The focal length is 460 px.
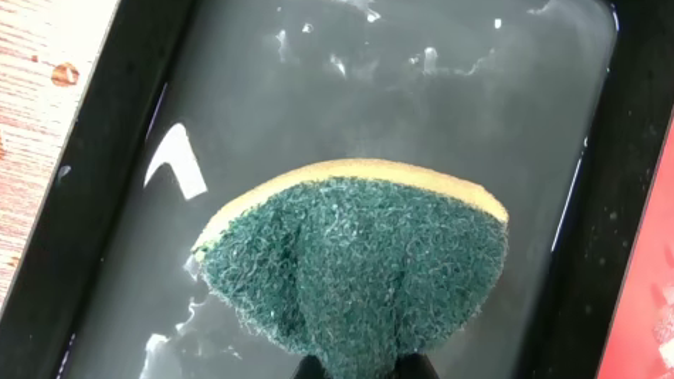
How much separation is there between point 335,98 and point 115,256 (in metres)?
0.105

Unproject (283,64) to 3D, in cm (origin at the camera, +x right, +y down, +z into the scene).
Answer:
(-2.1, -5.1, 18.8)

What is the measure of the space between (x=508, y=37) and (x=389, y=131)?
65 millimetres

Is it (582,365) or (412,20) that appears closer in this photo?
(582,365)

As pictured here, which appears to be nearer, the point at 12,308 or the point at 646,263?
the point at 12,308

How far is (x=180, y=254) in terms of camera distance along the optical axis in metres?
0.184

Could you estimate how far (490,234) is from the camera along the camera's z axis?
0.260ft

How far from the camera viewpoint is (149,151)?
0.607 ft

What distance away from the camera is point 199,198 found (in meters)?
0.185

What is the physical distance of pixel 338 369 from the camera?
0.077 m

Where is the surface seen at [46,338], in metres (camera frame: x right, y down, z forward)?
(-0.100, 0.051, 0.165)

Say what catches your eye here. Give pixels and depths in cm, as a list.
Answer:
- green sponge [354,260]: 7.8 cm

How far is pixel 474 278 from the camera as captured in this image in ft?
0.265

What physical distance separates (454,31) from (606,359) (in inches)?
6.05

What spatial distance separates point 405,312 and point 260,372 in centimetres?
12.2

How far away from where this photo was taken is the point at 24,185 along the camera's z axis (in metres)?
0.187

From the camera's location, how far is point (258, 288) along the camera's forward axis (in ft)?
0.274
